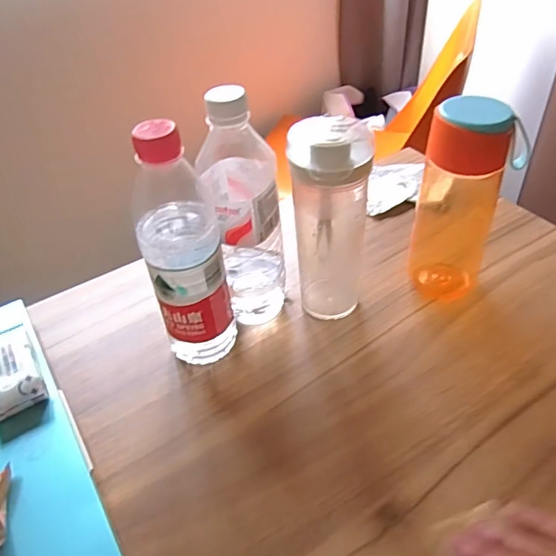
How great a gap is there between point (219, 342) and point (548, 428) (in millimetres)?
286

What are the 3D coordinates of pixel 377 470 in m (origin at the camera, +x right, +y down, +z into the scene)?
(0.076, 0.146, 0.384)

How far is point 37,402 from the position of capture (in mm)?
409

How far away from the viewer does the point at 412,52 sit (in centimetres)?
153.2

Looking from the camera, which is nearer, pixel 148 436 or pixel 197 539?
pixel 197 539

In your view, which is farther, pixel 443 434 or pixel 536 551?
pixel 443 434

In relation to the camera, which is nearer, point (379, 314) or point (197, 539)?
point (197, 539)

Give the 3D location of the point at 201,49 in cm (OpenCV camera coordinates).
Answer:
(-22.9, -68.6, 145.7)

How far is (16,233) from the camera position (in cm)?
127.9

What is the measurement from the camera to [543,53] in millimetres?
1241

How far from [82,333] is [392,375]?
31.3cm

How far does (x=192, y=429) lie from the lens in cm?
42.0

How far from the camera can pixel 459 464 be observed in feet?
1.270

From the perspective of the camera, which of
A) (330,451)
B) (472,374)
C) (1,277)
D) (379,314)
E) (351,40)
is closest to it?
(330,451)

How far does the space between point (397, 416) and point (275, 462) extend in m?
0.108

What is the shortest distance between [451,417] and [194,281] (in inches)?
9.37

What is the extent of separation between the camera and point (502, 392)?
1.408 feet

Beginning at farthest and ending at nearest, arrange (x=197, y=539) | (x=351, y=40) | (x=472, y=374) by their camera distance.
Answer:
(x=351, y=40), (x=472, y=374), (x=197, y=539)

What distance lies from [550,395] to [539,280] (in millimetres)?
139

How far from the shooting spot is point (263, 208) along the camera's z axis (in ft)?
1.321

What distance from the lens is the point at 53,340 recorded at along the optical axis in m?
0.509

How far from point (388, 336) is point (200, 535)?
235 millimetres

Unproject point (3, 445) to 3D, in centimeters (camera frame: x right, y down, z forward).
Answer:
(-21.5, 13.1, 39.4)
